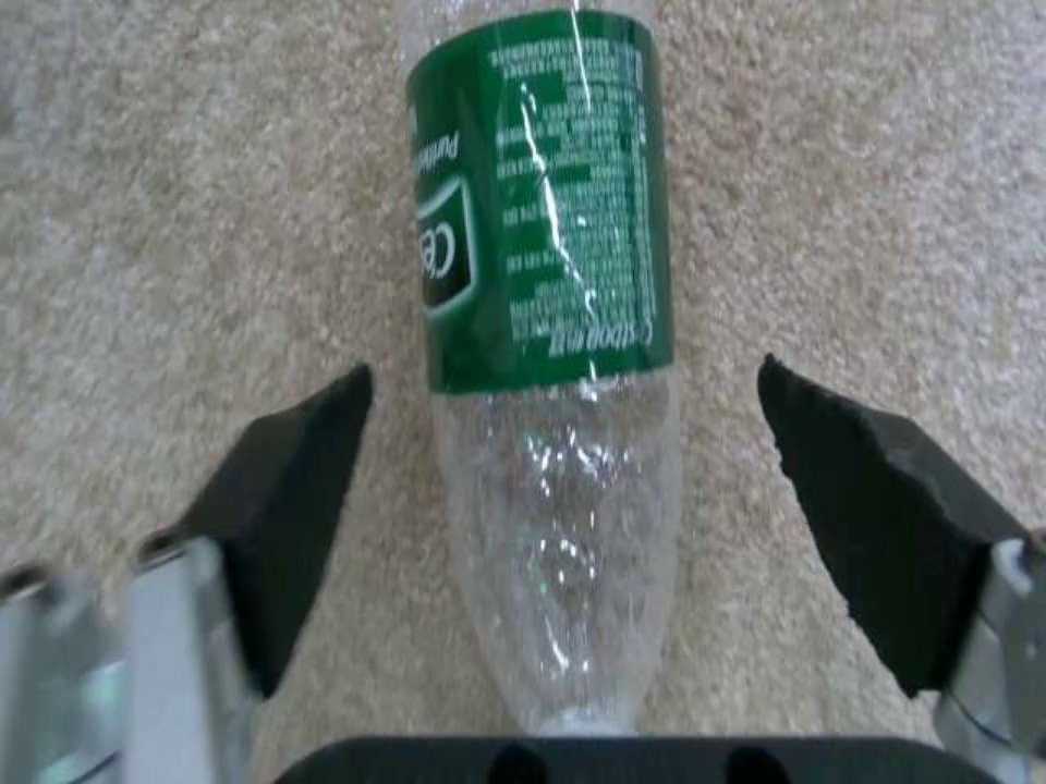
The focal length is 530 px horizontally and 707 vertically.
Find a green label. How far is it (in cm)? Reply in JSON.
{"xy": [535, 110], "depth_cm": 10.2}
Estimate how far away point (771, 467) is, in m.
0.16
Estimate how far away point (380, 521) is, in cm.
15.8
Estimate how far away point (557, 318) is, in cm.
10.4
